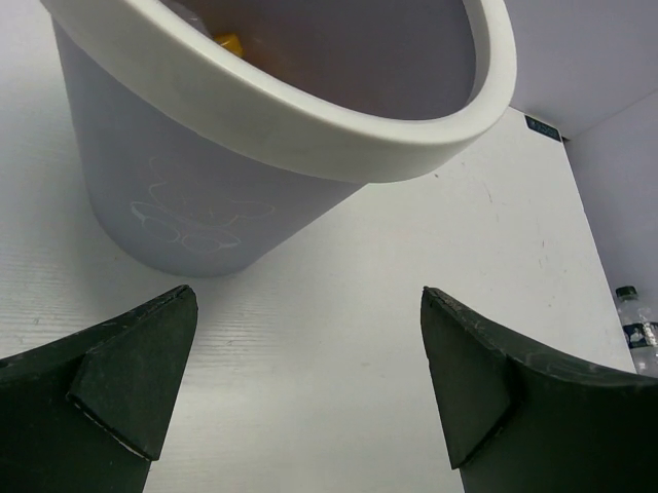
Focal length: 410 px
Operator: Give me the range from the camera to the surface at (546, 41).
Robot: The depth is 64 cm.
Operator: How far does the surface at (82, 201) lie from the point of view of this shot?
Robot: Depth: 35 cm.
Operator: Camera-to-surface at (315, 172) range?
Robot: Maybe 16 cm.
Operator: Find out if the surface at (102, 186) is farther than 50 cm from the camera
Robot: No.
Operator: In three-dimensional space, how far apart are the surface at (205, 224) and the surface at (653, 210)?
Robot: The distance is about 83 cm.
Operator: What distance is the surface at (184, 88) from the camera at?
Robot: It's about 13 cm away.
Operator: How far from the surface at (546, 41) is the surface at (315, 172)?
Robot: It's about 68 cm.
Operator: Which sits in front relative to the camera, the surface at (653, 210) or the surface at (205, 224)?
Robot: The surface at (205, 224) is the nearer one.
